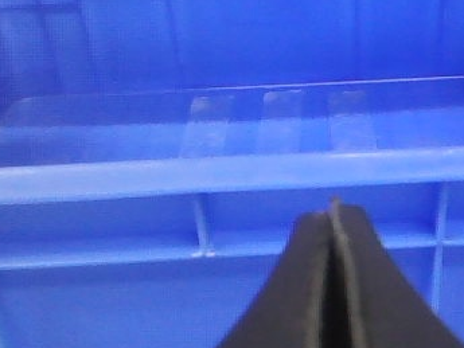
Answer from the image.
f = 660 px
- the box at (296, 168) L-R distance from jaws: left: 8 mm
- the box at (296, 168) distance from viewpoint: 176 mm
